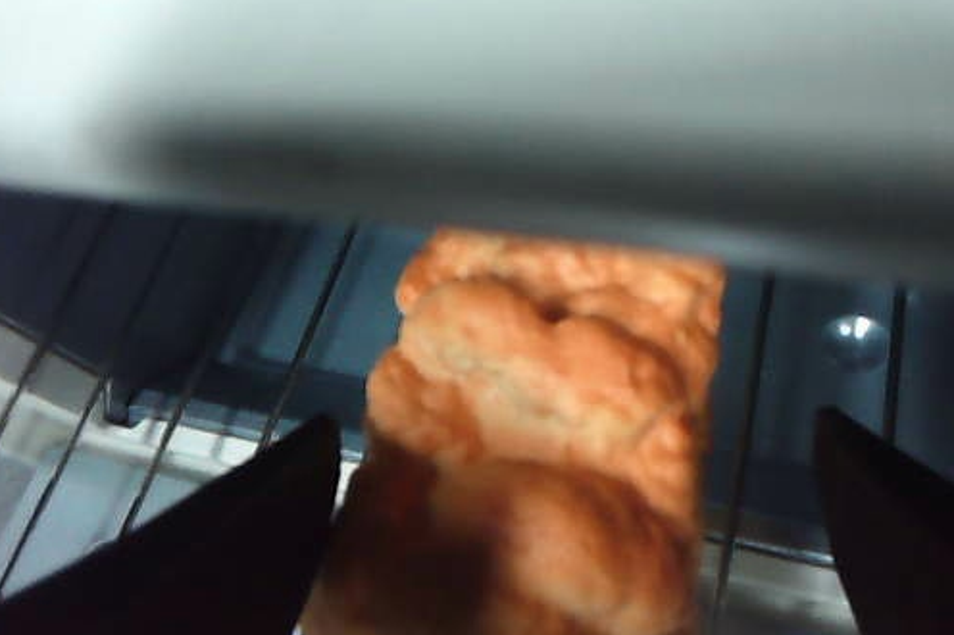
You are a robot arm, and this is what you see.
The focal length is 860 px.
Quick one: is the golden-orange bread @ (485, 378) leftward of the tool tip?
(A) Yes
(B) No
(A) Yes
please estimate depth for the golden-orange bread @ (485, 378)
(A) 5.9 centimetres
(B) 1.6 centimetres
(C) 11.3 centimetres
(D) 3.1 centimetres
(C) 11.3 centimetres
